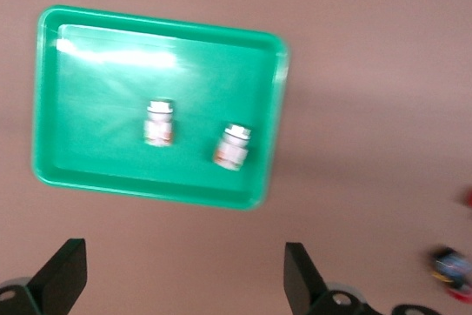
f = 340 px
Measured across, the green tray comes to 34.2 cm.
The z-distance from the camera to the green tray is 47.7 cm.
